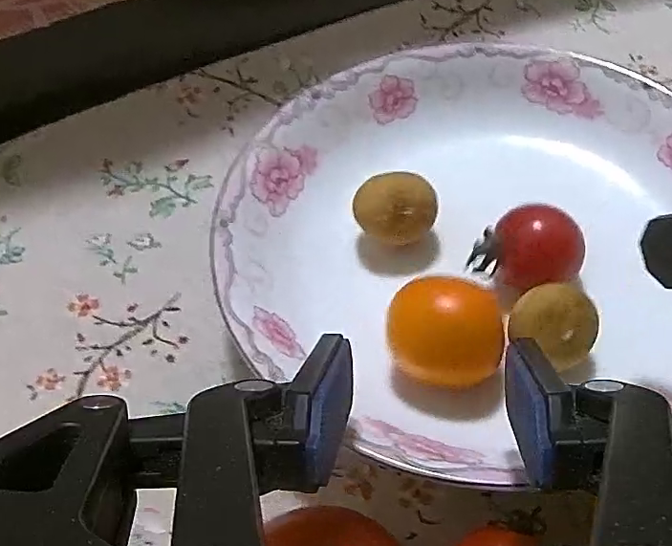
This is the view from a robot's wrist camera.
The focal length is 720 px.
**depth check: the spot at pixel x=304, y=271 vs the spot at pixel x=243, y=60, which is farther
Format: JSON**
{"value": "spot at pixel x=243, y=60"}

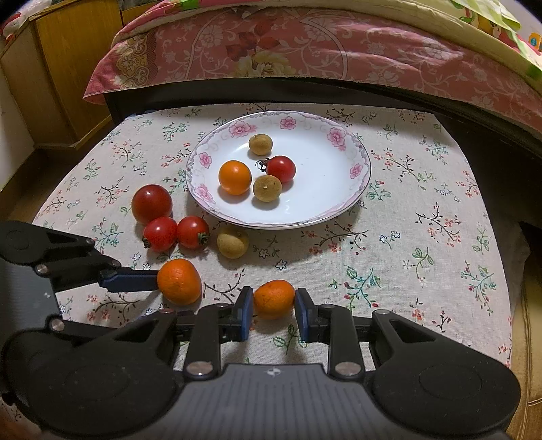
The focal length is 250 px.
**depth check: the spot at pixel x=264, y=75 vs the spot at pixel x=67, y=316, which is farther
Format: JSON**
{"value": "spot at pixel x=264, y=75"}

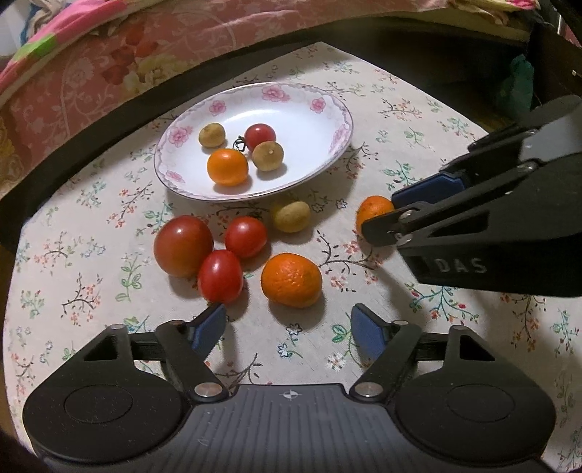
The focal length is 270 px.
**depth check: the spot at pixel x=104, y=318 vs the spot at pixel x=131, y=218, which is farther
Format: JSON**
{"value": "spot at pixel x=131, y=218"}

